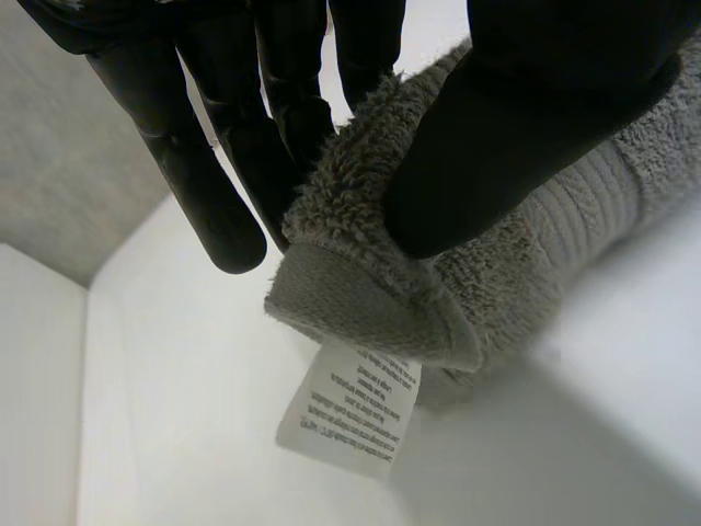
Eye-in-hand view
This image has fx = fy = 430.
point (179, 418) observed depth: 31.7 cm
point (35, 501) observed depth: 31.8 cm
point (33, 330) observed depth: 47.2 cm
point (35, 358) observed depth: 43.7 cm
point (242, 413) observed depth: 28.0 cm
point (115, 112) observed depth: 57.2 cm
